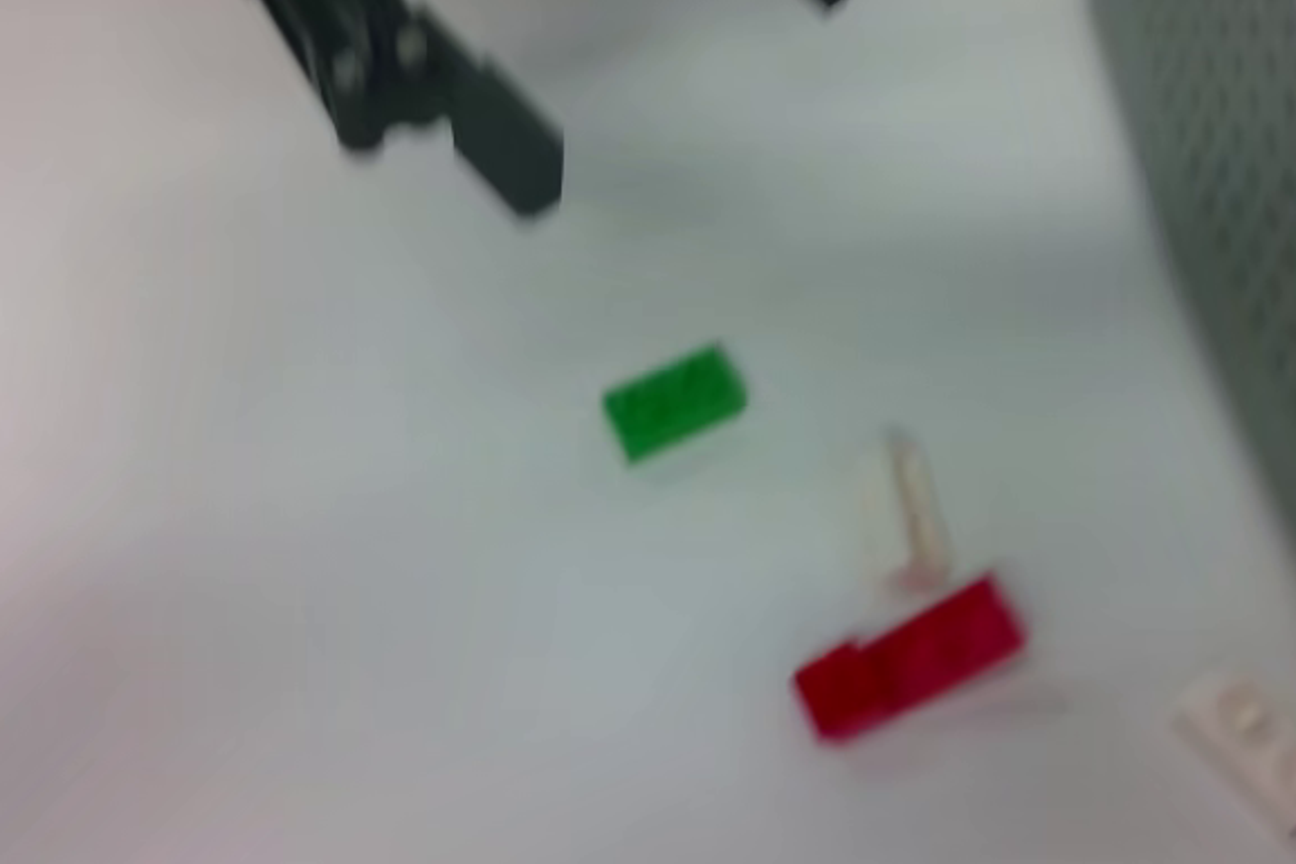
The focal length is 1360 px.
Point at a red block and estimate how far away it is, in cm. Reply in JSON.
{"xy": [856, 687], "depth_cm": 28.4}
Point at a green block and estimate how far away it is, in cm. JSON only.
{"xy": [697, 393], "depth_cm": 32.1}
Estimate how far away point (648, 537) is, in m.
0.31
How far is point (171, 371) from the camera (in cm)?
33.8
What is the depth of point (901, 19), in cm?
37.9
